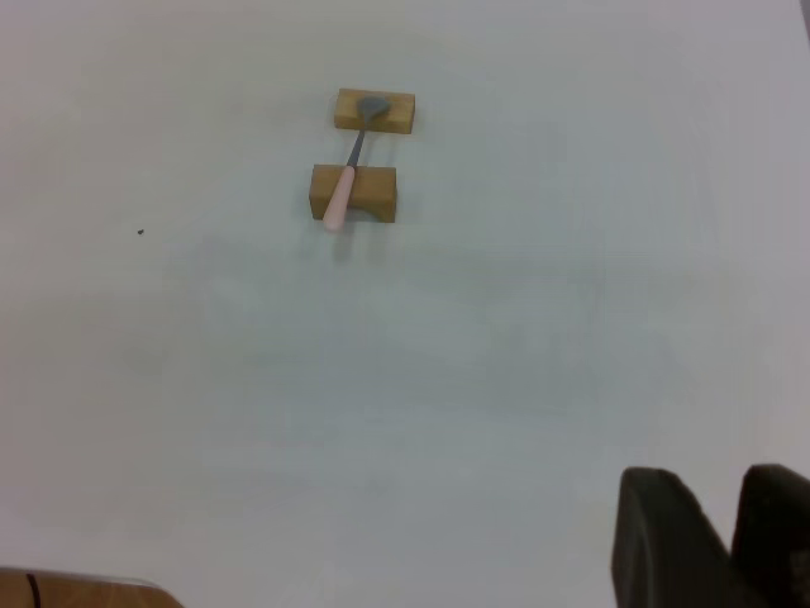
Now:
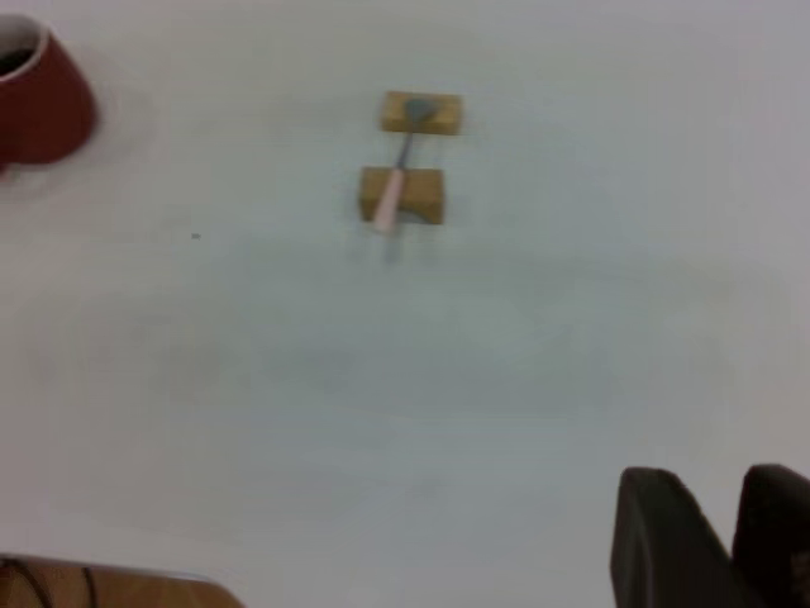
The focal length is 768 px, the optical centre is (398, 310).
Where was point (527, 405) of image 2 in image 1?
[477, 404]
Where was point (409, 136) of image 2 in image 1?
[361, 134]
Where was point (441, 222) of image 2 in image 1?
[393, 220]
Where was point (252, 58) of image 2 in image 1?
[202, 53]
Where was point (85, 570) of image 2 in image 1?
[28, 576]
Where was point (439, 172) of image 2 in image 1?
[392, 170]
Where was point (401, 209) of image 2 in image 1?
[353, 208]
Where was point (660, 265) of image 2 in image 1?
[608, 264]
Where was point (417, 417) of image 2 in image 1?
[367, 416]
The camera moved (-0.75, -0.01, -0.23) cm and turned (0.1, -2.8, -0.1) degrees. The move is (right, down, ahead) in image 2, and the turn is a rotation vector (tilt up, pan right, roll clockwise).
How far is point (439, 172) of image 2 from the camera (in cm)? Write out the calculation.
Match in image 1: (392, 170)
Lens distortion: small
Corrected for the turn = (392, 170) rotated by (-0.1, 2.8, 0.1) degrees = (430, 171)
Disparity in x = 430 - 439 = -9 px, too small to triangulate
Depth by eye ~ 54.1 cm
